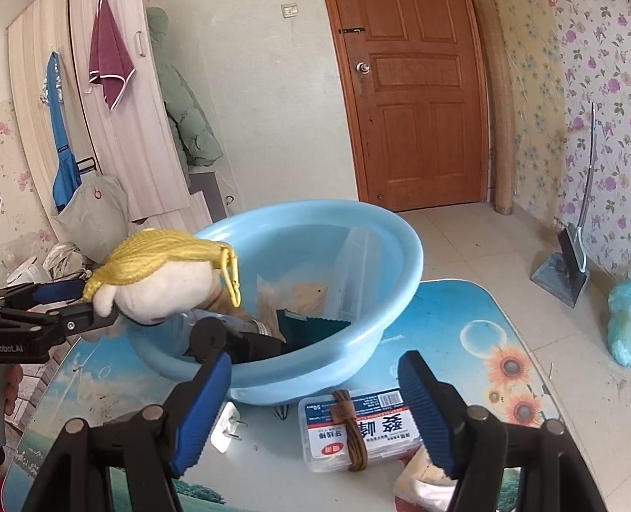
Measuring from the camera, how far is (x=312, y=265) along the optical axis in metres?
0.33

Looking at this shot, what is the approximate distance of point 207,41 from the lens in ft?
3.79

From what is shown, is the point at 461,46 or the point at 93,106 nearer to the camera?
the point at 93,106

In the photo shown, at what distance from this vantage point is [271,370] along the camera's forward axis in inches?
5.25

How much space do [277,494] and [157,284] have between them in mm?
158

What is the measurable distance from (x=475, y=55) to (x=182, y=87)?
1589 millimetres

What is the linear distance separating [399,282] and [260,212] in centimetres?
21.5

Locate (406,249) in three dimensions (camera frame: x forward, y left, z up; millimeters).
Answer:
(217, -70, 6)

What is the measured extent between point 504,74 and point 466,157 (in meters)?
0.60

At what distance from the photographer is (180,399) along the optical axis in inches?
2.97

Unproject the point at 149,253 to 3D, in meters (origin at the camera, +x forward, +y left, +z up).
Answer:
(0.152, 0.097, 0.003)

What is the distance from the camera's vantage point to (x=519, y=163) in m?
1.34

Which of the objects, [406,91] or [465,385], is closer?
[465,385]

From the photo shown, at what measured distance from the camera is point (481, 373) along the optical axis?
0.661 feet

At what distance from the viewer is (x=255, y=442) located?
18.5cm

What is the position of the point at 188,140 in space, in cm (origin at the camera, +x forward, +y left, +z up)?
(111.4, 54.7, 51.1)

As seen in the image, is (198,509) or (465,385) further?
(465,385)

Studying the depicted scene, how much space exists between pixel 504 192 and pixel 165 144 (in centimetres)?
174.9

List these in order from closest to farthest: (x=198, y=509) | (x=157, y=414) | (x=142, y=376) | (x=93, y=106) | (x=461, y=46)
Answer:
(x=157, y=414), (x=198, y=509), (x=142, y=376), (x=93, y=106), (x=461, y=46)

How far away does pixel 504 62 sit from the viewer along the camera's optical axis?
1.11 metres

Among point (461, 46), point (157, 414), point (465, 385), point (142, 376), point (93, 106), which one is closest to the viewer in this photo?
point (157, 414)

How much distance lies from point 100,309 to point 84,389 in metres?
0.23

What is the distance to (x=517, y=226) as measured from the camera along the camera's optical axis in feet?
4.58
